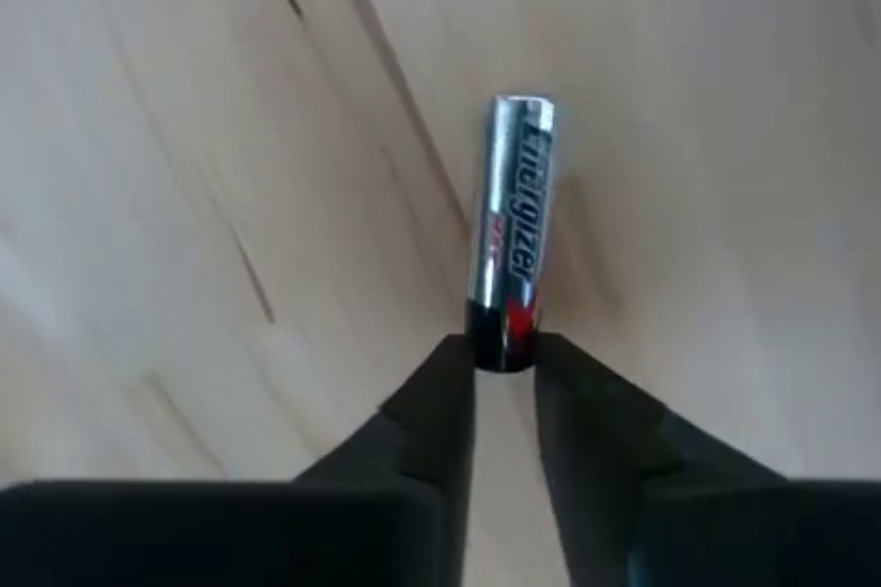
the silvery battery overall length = 0.047 m
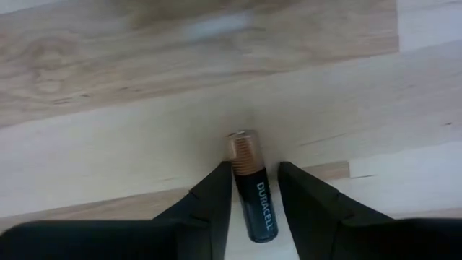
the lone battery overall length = 0.047 m
